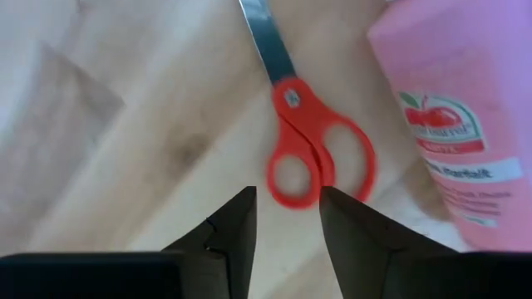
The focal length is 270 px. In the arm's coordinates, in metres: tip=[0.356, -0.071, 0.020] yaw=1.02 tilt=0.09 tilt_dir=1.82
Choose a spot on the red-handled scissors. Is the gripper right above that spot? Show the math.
Red-handled scissors: pixel (303, 149)
Spot straight below the gripper: (283, 171)
Gap right in the image: about 0.009 m
Gap up in the image: about 0.012 m
Image right, in the arm's axes = (cos(yaw), sin(yaw)) = (cos(1.02), sin(1.02)) = (0.523, 0.852)
Image up, in the arm's axes = (-sin(yaw), cos(yaw)) = (-0.852, 0.523)
Move = gap right * image right + gap up * image up = 0.009 * (0.523, 0.852) + 0.012 * (-0.852, 0.523) = (-0.006, 0.014) m
Target = tip + move = (0.356, -0.071) + (-0.006, 0.014) = (0.350, -0.057) m
Length of the move = sqrt((-0.006)^2 + 0.014^2) = 0.015 m
Lined up (within 0.02 m)? 0.015 < 0.02, so yes
